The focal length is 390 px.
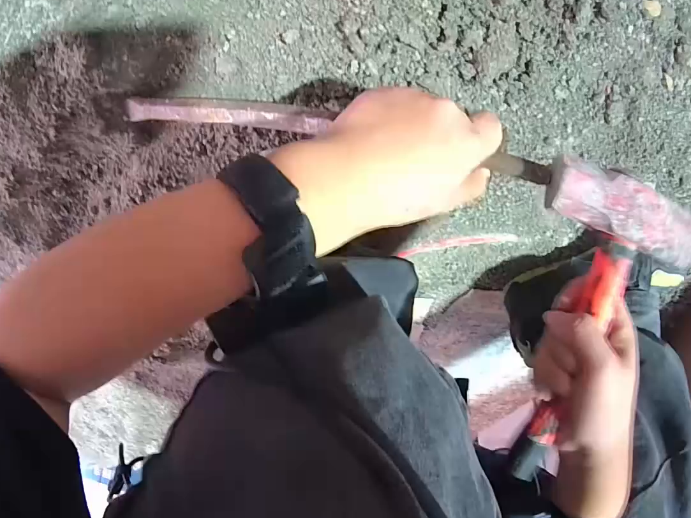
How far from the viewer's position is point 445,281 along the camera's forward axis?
1.682 ft

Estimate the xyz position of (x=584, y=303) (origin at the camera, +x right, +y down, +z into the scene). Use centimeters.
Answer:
(15.2, 2.4, 21.0)

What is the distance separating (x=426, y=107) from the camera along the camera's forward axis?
19.6cm

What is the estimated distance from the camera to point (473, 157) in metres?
0.205

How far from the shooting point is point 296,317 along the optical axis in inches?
8.25

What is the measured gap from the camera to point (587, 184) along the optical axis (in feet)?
0.621

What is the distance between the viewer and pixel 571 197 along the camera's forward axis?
0.193m

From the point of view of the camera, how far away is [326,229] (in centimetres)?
18.1

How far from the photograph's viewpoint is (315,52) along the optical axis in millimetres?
255

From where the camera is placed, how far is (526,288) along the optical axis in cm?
47.4

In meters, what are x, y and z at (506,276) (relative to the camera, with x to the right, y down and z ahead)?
(0.213, 0.020, 0.482)

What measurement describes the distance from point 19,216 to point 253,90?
1.077 feet

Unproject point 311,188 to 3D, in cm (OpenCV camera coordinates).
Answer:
(-1.4, -3.1, 17.1)
